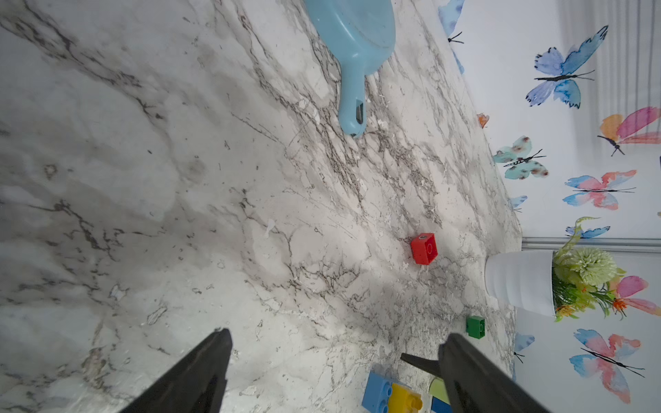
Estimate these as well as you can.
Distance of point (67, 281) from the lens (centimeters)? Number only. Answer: 11.7
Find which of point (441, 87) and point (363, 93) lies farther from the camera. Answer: point (441, 87)
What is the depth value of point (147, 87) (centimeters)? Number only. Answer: 14.2
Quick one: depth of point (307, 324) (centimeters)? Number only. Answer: 21.0
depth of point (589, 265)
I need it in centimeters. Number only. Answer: 41.2
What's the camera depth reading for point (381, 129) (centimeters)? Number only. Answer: 29.8
